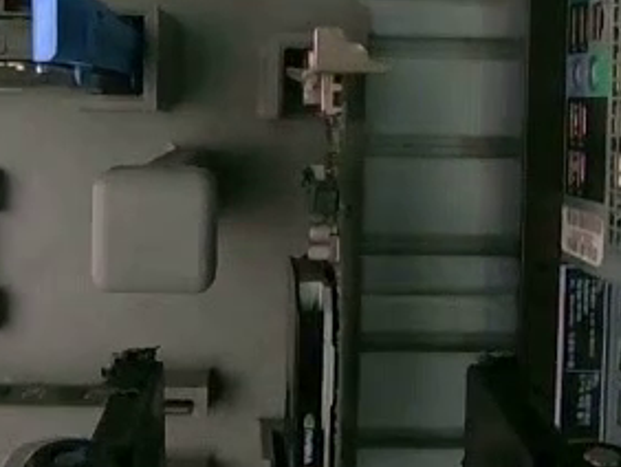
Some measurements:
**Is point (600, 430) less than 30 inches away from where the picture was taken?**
Yes.

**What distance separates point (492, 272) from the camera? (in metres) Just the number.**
0.359

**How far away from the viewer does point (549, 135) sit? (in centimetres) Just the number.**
33.6

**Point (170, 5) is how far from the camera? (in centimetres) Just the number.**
33.2

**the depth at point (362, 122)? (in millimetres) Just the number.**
343

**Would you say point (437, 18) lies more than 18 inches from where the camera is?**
No.

